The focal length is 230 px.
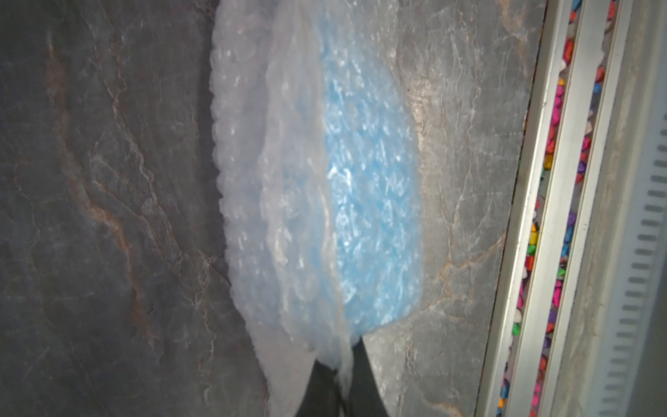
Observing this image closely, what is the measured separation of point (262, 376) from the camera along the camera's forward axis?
0.160 meters

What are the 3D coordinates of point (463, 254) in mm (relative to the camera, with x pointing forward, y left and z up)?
(169, -92, -33)

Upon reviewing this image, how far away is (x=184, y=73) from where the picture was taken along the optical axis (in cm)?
13.8

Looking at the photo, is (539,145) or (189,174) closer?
(189,174)

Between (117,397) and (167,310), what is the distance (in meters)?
0.064

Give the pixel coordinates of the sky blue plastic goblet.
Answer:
(371, 202)

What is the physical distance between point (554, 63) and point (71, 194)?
0.326m

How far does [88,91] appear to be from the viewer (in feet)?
0.440

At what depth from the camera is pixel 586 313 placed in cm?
18.6

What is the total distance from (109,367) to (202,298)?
0.072m

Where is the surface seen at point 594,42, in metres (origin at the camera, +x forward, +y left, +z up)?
(0.168, -0.186, 0.111)

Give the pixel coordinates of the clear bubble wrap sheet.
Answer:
[274, 202]

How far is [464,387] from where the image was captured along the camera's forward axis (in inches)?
7.07

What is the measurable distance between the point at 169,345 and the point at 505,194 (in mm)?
250

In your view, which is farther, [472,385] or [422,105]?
[472,385]

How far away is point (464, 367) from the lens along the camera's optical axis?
178mm

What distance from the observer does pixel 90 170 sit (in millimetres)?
138

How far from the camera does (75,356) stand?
0.147 m

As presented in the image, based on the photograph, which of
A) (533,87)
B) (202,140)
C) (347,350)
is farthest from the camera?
(533,87)
